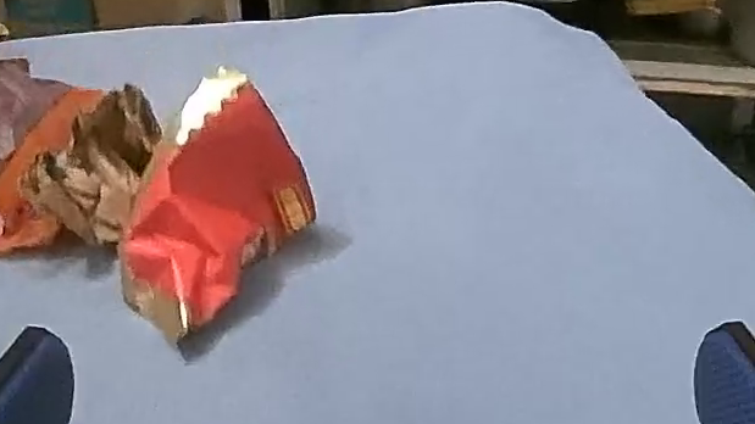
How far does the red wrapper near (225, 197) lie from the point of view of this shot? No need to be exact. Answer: About 0.26 m from the camera.
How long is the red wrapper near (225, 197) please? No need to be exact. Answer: It's about 0.08 m long.
